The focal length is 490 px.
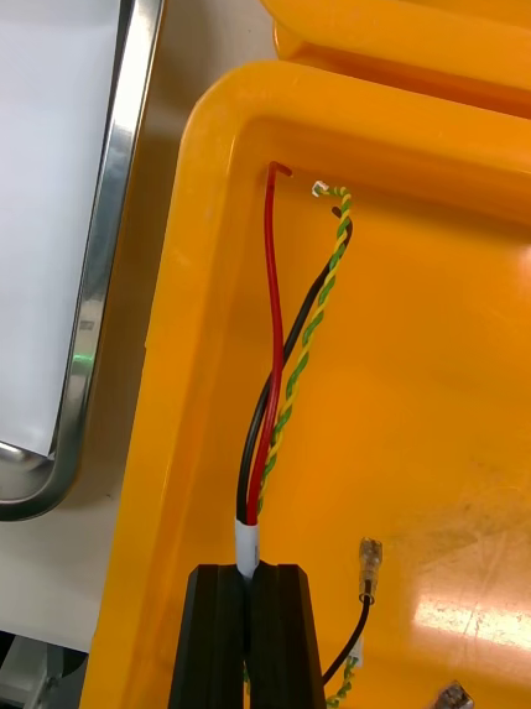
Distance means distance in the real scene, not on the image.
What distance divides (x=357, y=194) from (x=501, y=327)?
0.088 metres

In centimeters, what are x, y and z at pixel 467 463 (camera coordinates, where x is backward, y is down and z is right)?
(-23.6, 5.2, 9.6)

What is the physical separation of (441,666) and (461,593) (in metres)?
0.046

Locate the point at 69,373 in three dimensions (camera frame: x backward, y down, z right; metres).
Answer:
(-0.201, 0.008, -0.081)

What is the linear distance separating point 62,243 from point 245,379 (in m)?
0.104

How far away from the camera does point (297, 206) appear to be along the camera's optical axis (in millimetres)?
210

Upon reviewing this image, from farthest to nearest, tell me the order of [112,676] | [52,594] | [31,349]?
[52,594] → [31,349] → [112,676]

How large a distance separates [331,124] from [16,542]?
25.6 centimetres

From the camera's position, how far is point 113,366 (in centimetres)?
23.3

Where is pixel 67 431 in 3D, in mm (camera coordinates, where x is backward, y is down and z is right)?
(-207, 33, -85)

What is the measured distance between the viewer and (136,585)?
0.182 meters

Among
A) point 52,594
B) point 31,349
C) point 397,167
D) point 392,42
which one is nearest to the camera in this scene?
point 392,42

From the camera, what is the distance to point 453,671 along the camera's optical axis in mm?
264

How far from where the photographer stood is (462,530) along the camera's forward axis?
0.244 m

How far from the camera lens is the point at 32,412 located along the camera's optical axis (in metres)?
0.235

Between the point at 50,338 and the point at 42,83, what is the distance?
4.36 inches

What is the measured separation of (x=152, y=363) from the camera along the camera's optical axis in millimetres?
160

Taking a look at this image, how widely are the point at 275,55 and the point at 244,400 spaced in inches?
5.91

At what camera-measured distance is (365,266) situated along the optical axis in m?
0.215

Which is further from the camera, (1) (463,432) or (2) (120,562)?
(1) (463,432)

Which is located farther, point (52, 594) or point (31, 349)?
point (52, 594)

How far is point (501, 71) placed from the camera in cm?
13.7

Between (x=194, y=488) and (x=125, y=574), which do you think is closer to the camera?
(x=125, y=574)
